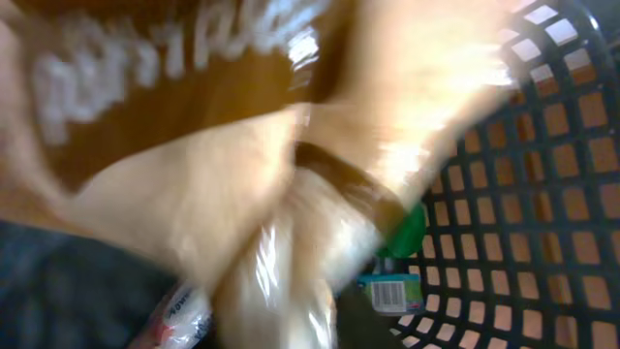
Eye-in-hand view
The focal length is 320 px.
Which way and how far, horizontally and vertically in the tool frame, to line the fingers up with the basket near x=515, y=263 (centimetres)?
Move 18.3 cm to the right and 12.1 cm down.
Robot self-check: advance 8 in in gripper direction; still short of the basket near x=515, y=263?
no
